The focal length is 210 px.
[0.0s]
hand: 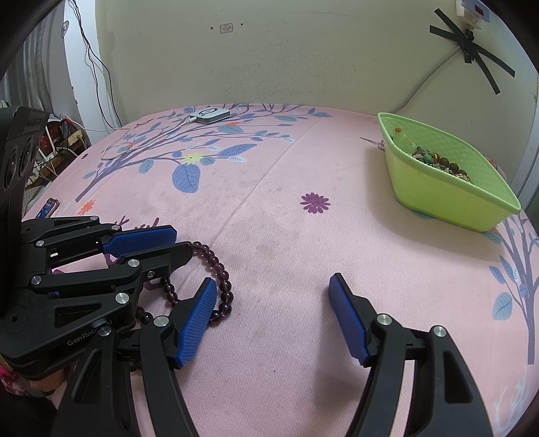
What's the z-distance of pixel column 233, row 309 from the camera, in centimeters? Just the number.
11.7

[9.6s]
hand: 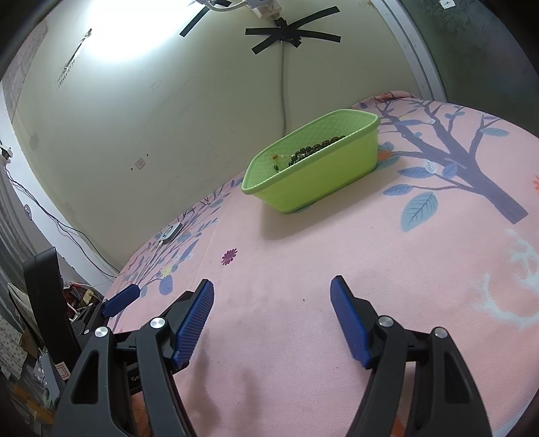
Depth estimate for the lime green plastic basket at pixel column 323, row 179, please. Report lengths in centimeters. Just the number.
20.5

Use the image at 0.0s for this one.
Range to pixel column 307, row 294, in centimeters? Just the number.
12.1

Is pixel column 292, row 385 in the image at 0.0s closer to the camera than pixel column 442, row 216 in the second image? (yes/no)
Yes.

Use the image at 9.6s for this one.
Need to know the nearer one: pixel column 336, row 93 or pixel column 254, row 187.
pixel column 254, row 187

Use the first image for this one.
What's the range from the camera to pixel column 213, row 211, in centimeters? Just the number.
17.7

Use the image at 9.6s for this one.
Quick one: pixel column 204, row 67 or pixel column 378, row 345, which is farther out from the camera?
pixel column 204, row 67

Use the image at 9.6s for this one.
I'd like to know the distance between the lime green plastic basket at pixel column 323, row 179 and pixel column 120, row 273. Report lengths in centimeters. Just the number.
81.2

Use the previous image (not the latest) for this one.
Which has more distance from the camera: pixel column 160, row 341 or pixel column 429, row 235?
pixel column 429, row 235

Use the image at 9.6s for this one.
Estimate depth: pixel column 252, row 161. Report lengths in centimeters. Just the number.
32.7

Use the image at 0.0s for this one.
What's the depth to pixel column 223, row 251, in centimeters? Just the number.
14.6

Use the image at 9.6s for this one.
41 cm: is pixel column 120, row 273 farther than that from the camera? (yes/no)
Yes.

